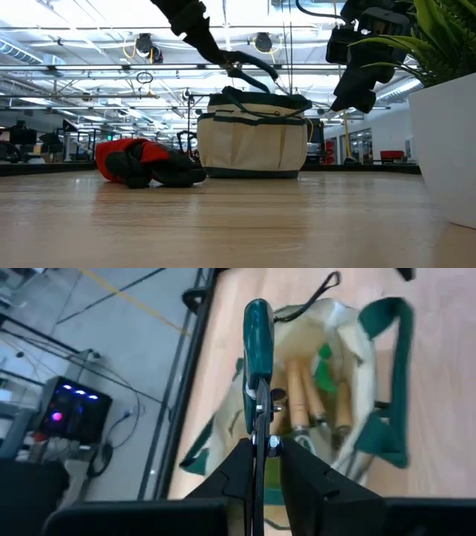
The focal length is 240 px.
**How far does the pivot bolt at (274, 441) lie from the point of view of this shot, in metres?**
0.10

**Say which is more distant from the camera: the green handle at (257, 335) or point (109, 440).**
point (109, 440)

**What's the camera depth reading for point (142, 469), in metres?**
1.75

